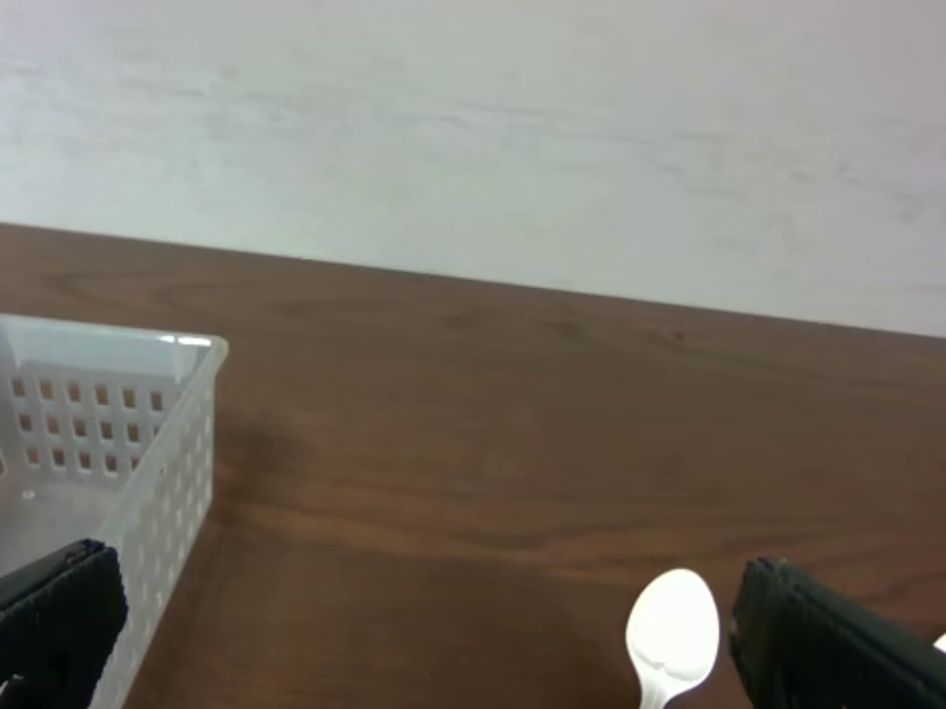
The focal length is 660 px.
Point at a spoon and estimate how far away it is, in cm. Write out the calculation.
Position in the image: (675, 631)
Edges: (629, 652), (718, 644)
Size in pixels = √((718 − 629)² + (652 − 644)²) = 89 px
Physical size ≈ 3.8 cm
Depth = focal length × physical size / size in pixels = 660 × 3.8 / 89 = 28.2 cm
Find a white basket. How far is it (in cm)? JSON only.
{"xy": [27, 446], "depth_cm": 33.2}
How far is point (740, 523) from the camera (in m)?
0.367
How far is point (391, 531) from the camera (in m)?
0.336
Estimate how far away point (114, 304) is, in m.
0.510
